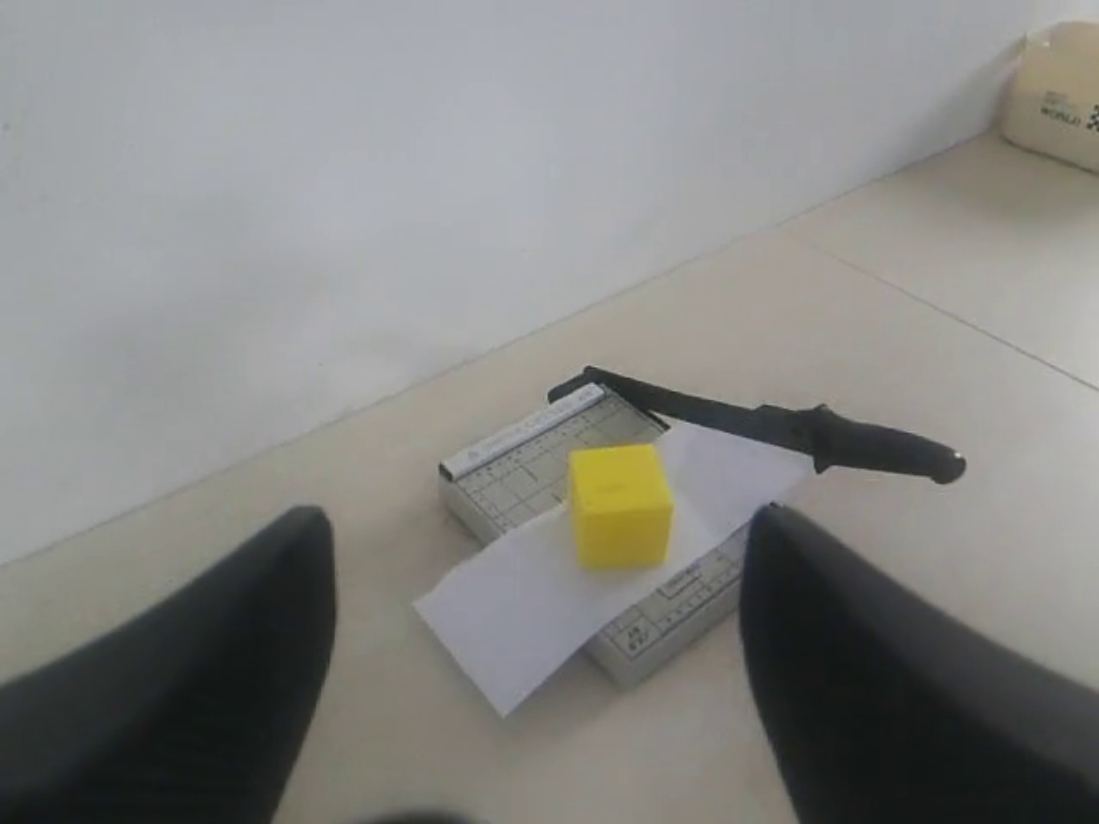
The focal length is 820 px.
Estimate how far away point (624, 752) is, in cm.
52.3
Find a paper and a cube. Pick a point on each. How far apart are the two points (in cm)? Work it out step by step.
Paper: at (512, 610), depth ~ 56.7 cm
Cube: at (620, 493), depth ~ 56.2 cm
Gap in the image plane ~ 10.9 cm
Depth gap = 56.7 - 56.2 = 0.5 cm
Total distance = sqrt(gap in the image plane**2 + depth gap**2) = sqrt(10.9**2 + 0.5**2) = 10.9 cm
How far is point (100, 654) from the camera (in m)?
0.07
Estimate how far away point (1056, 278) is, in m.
0.96
